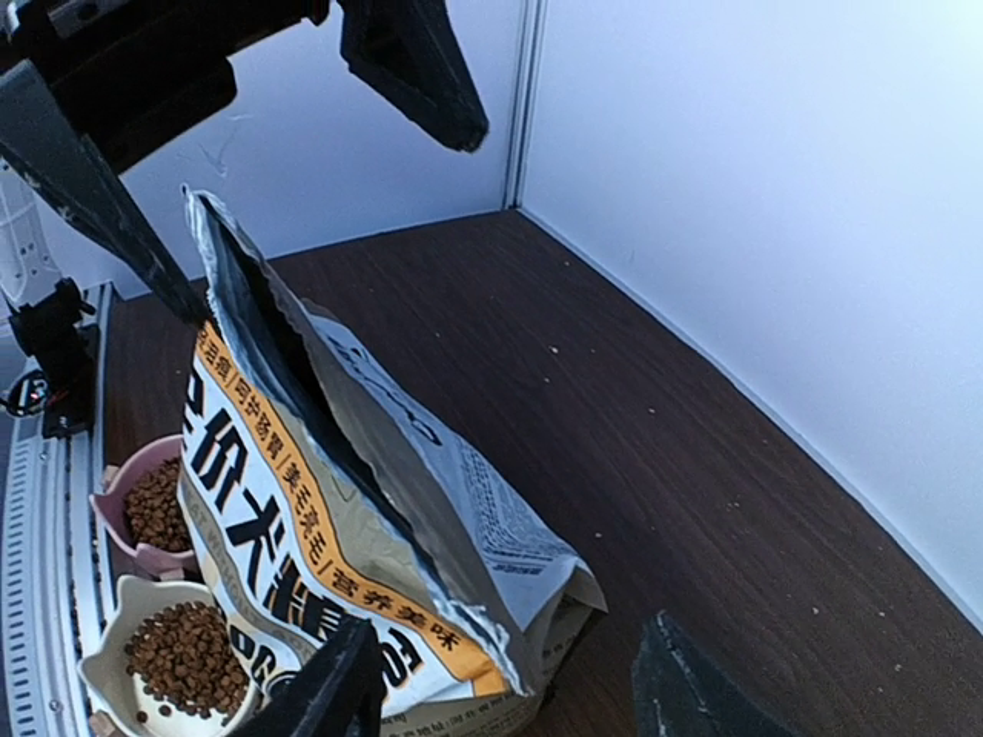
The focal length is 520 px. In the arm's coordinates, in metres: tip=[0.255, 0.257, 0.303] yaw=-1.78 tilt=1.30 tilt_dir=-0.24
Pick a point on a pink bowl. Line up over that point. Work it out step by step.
Pink bowl: at (151, 559)
Going straight down, the gripper lands at: (504, 654)
Error right in the image ≈ -0.236 m
Error up in the image ≈ 0.109 m
Image right, in the arm's axes = (cos(yaw), sin(yaw)) = (cos(-1.78), sin(-1.78)) = (-0.208, -0.978)
Image up, in the arm's axes = (-sin(yaw), cos(yaw)) = (0.978, -0.208)
Move = error right * image right + error up * image up = -0.236 * (-0.208, -0.978) + 0.109 * (0.978, -0.208) = (0.156, 0.208) m
Target = tip + move = (0.255, 0.257) + (0.156, 0.208) = (0.411, 0.465) m
Distance to move = sqrt(0.156^2 + 0.208^2) = 0.260 m
Lined up before the move (within 0.02 m)? 0.260 >= 0.02, so no
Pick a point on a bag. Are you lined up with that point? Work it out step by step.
Bag: at (332, 499)
Going straight down, the gripper lands at: (504, 654)
Error right in the image ≈ -0.054 m
Error up in the image ≈ 0.063 m
Image right, in the arm's axes = (cos(yaw), sin(yaw)) = (cos(-1.78), sin(-1.78)) = (-0.208, -0.978)
Image up, in the arm's axes = (-sin(yaw), cos(yaw)) = (0.978, -0.208)
Move = error right * image right + error up * image up = -0.054 * (-0.208, -0.978) + 0.063 * (0.978, -0.208) = (0.073, 0.040) m
Target = tip + move = (0.255, 0.257) + (0.073, 0.040) = (0.328, 0.297) m
Distance to move = sqrt(0.073^2 + 0.040^2) = 0.083 m
Lined up (within 0.02 m)? 0.083 >= 0.02, so no
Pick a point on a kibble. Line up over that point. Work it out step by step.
Kibble: at (155, 521)
Going straight down, the gripper lands at: (504, 654)
Error right in the image ≈ -0.256 m
Error up in the image ≈ 0.150 m
Image right, in the arm's axes = (cos(yaw), sin(yaw)) = (cos(-1.78), sin(-1.78)) = (-0.208, -0.978)
Image up, in the arm's axes = (-sin(yaw), cos(yaw)) = (0.978, -0.208)
Move = error right * image right + error up * image up = -0.256 * (-0.208, -0.978) + 0.150 * (0.978, -0.208) = (0.200, 0.219) m
Target = tip + move = (0.255, 0.257) + (0.200, 0.219) = (0.455, 0.476) m
Distance to move = sqrt(0.200^2 + 0.219^2) = 0.297 m
Lined up before the move (within 0.02 m)? 0.297 >= 0.02, so no
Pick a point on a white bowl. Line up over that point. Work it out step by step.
White bowl: at (142, 598)
Going straight down, the gripper lands at: (504, 654)
Error right in the image ≈ -0.236 m
Error up in the image ≈ 0.080 m
Image right, in the arm's axes = (cos(yaw), sin(yaw)) = (cos(-1.78), sin(-1.78)) = (-0.208, -0.978)
Image up, in the arm's axes = (-sin(yaw), cos(yaw)) = (0.978, -0.208)
Move = error right * image right + error up * image up = -0.236 * (-0.208, -0.978) + 0.080 * (0.978, -0.208) = (0.127, 0.214) m
Target = tip + move = (0.255, 0.257) + (0.127, 0.214) = (0.382, 0.471) m
Distance to move = sqrt(0.127^2 + 0.214^2) = 0.249 m
Lined up before the move (within 0.02 m)? 0.249 >= 0.02, so no
